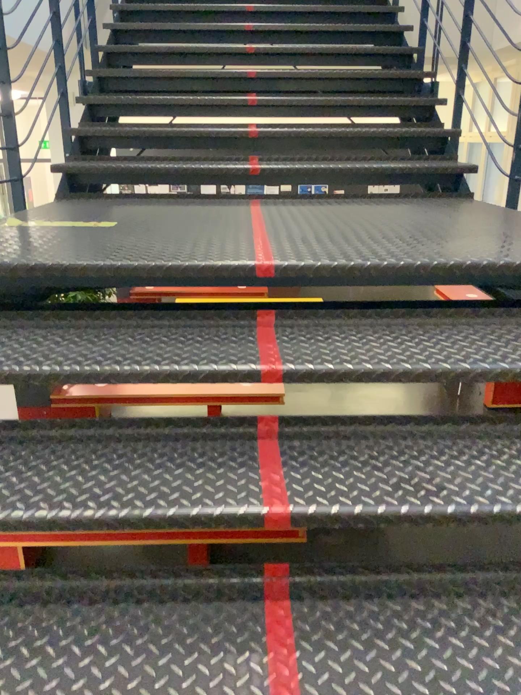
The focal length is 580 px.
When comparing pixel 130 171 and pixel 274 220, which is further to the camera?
pixel 130 171

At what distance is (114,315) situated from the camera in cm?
156

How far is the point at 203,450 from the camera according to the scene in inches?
50.2

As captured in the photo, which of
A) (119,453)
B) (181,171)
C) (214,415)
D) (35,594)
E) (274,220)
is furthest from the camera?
(181,171)

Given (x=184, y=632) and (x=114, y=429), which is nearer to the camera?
(x=184, y=632)

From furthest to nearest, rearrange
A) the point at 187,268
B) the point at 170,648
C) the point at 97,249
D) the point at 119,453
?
1. the point at 97,249
2. the point at 187,268
3. the point at 119,453
4. the point at 170,648

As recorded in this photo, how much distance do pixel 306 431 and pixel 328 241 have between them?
0.72 meters

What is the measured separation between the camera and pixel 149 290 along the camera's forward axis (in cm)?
157

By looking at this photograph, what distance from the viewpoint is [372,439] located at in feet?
4.30

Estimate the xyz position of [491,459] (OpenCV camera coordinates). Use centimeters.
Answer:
(49, 25, 122)

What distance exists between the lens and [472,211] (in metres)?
2.33

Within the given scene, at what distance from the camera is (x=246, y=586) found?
3.73 ft

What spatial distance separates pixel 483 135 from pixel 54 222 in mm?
2164

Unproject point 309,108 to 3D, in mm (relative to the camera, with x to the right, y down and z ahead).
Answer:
(303, -1402, 3494)

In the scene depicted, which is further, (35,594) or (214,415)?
(214,415)

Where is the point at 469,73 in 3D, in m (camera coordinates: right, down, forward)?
(1.14, -1.45, 3.13)

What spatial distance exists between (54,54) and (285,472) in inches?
111

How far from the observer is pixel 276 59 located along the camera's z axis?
12.4 feet

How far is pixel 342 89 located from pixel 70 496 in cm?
321

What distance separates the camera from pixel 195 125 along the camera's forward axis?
3.34 m

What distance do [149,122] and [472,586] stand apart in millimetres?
2971

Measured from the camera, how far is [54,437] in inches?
51.5

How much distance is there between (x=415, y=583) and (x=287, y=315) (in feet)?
2.44
